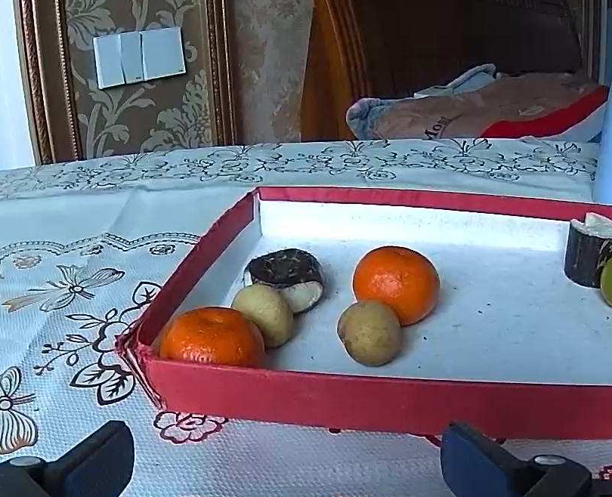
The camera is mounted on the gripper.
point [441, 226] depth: 36 cm
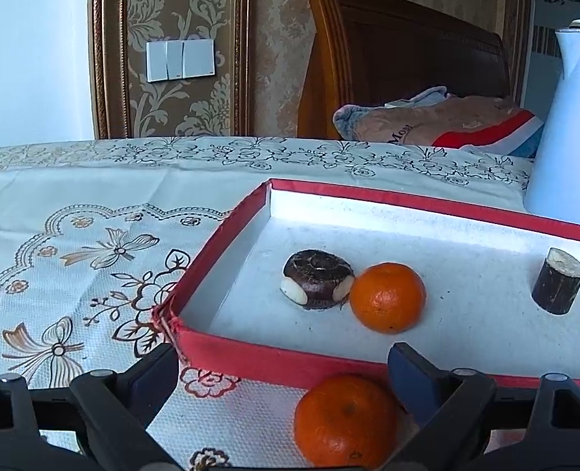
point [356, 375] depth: 17 cm
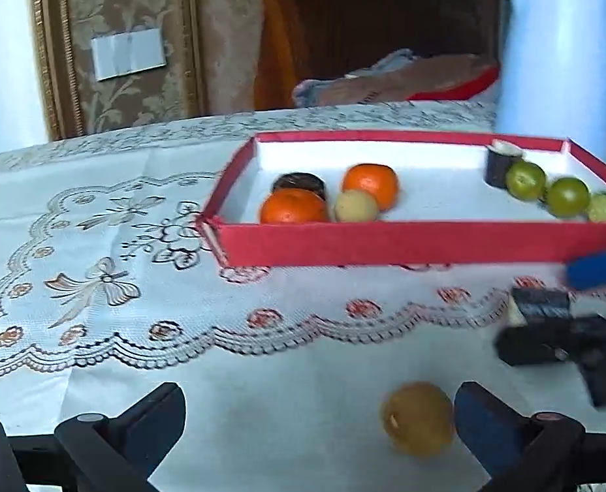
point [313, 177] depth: 36 cm
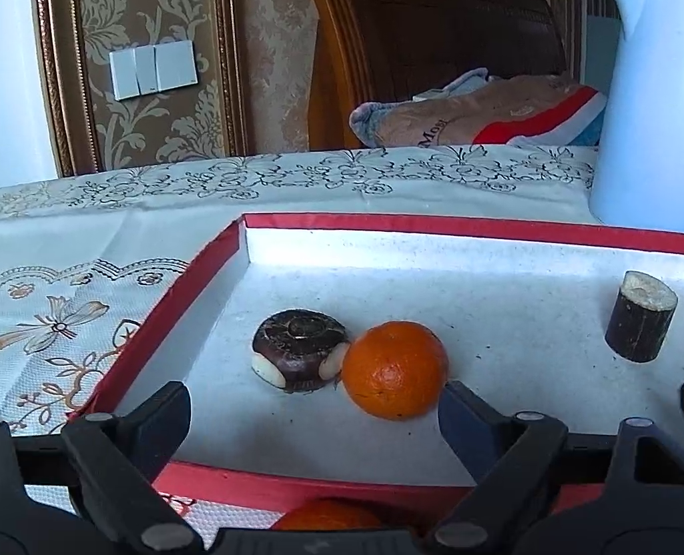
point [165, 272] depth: 32 cm
